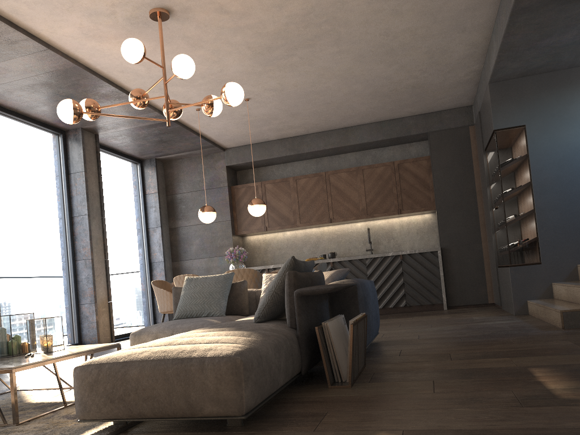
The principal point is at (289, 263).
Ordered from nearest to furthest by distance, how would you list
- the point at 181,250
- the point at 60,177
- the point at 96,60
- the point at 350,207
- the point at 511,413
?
1. the point at 511,413
2. the point at 96,60
3. the point at 60,177
4. the point at 350,207
5. the point at 181,250

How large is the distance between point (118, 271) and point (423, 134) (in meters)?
5.25

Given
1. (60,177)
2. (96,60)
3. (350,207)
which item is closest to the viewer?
(96,60)

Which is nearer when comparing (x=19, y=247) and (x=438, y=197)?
(x=19, y=247)

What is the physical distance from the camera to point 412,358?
3571mm

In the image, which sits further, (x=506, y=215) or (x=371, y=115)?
(x=371, y=115)

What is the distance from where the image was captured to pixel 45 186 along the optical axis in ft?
21.2

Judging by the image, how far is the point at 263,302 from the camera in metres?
3.24

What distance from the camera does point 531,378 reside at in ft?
8.55

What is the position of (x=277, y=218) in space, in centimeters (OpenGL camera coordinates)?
(-21, 77, -855)

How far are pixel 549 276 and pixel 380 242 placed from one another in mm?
3100

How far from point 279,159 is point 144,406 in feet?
22.5

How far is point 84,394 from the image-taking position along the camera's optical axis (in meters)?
2.27

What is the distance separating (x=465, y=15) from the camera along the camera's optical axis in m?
4.87

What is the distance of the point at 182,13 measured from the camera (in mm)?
4377

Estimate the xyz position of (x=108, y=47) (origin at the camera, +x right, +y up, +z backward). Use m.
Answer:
(-1.76, 2.09, -4.85)

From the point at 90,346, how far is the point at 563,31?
16.4ft

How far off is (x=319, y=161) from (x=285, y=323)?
595cm

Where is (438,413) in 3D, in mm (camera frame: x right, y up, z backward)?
(630, -640, -2127)

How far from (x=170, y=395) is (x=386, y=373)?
4.82ft

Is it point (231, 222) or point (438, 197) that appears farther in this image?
point (231, 222)

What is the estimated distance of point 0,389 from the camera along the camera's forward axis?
3906mm

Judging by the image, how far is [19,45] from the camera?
4563 millimetres
